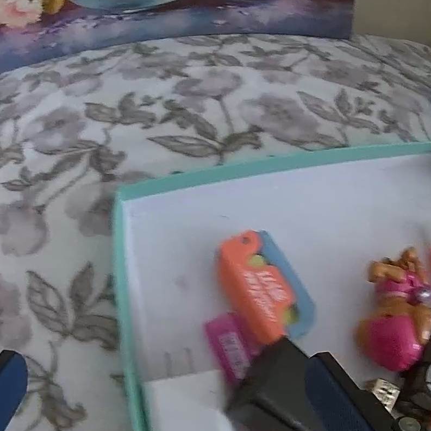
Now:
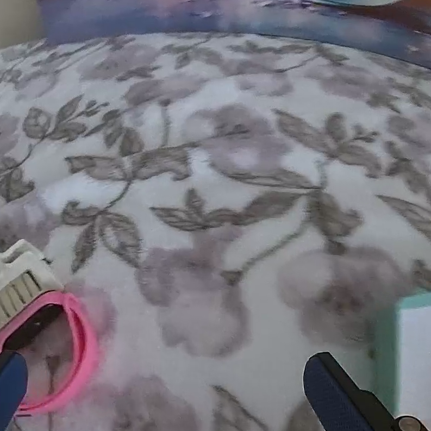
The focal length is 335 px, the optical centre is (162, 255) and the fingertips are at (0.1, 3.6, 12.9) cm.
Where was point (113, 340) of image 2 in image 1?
out of view
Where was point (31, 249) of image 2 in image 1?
out of view
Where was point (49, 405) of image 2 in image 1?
out of view
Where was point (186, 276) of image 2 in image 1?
[15, 215]
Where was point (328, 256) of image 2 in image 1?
[100, 183]
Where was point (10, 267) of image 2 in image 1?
out of view
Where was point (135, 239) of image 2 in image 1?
out of view
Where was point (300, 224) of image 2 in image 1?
[84, 169]
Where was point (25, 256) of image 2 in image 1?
out of view
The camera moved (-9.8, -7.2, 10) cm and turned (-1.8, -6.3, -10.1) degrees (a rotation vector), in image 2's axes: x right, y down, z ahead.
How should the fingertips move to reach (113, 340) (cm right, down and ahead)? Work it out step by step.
Match in image 1: out of view, so can't triangulate
Estimated depth: about 16.2 cm
Right of the camera = (x - centre x) * depth / focal length = (113 - 162) * 16.2 / 335 = -2.4 cm
Down from the camera = (y - centre y) * depth / focal length = (340 - 255) * 16.2 / 335 = 4.1 cm
Offset = (right, down, depth) - fingertips = (-2.4, 4.1, 16.2) - (0.1, 3.6, 12.9) = (-2.5, 0.5, 3.3) cm
Between the fingers? no
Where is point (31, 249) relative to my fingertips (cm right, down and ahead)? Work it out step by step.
Match in image 1: out of view, so can't triangulate
Estimated depth: about 16.8 cm
Right of the camera: about -6.9 cm
Down from the camera: about -0.3 cm
Offset = (right, down, depth) - fingertips = (-6.9, -0.3, 16.8) - (0.1, 3.6, 12.9) = (-7.0, -3.9, 3.9) cm
Between the fingers? no
